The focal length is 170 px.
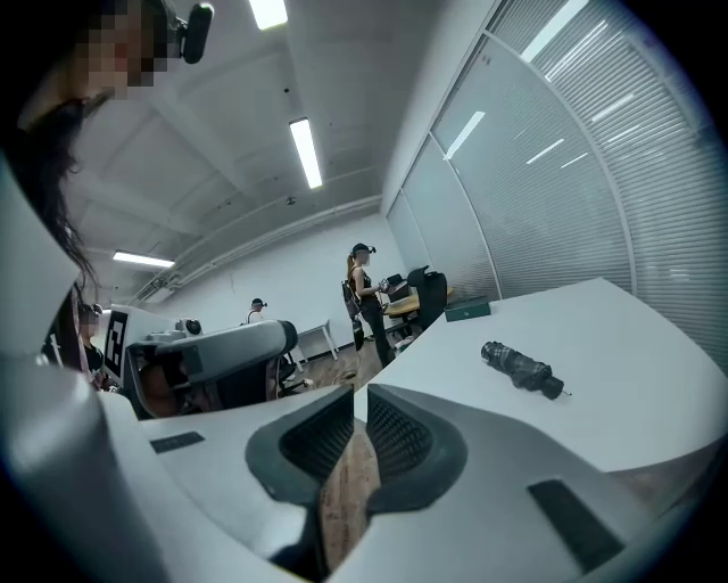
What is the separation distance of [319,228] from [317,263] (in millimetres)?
750

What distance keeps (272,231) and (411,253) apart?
8.246ft

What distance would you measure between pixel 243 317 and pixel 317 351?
1.732 meters

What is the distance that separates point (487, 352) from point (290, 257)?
3546mm

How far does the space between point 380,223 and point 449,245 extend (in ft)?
6.540

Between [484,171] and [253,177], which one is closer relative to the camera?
[484,171]

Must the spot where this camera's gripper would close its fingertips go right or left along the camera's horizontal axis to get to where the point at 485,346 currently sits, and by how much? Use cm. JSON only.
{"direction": "right", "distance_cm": 35.8}

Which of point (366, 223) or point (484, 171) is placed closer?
point (484, 171)

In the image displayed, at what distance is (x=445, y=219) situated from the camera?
1.713 m

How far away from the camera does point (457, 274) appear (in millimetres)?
1880

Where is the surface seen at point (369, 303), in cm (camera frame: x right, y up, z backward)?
(4.6, -9.7, -187.0)

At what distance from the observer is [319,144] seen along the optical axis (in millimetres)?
2186

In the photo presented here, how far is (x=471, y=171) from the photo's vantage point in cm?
110.7

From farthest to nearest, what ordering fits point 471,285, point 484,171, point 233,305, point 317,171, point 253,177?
point 233,305 → point 253,177 → point 317,171 → point 471,285 → point 484,171

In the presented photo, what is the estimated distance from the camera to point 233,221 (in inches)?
93.51

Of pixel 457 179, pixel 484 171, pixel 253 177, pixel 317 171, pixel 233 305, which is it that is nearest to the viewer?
pixel 484 171

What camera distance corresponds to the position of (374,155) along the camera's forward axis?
2530 mm

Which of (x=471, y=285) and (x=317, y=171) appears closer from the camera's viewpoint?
(x=471, y=285)

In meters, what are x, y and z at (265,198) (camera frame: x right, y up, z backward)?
(-1.965, 1.898, -2.875)

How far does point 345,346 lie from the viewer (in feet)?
11.111

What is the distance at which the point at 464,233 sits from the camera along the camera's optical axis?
4.970 ft

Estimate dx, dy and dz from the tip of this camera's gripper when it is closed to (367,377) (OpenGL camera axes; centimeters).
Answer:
(4.5, -99.5, -194.7)

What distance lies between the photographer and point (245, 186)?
7.679ft

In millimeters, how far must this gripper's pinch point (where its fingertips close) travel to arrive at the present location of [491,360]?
479

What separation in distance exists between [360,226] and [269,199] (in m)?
1.954

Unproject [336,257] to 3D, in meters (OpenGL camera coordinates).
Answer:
(-0.578, 0.735, -3.380)

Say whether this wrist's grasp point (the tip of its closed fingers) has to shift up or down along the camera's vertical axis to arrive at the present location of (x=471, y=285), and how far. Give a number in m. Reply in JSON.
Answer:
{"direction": "up", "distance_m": 0.155}
